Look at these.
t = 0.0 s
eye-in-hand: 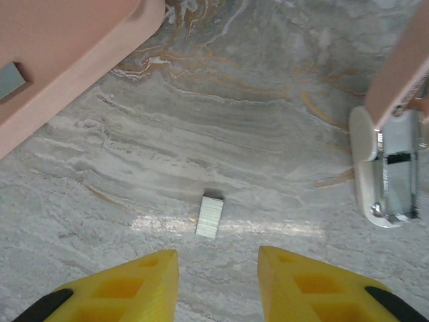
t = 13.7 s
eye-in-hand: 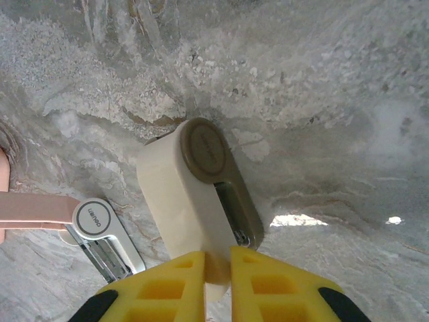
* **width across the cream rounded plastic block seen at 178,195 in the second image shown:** 4.0 cm
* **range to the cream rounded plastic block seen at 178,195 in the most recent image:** 8.9 cm
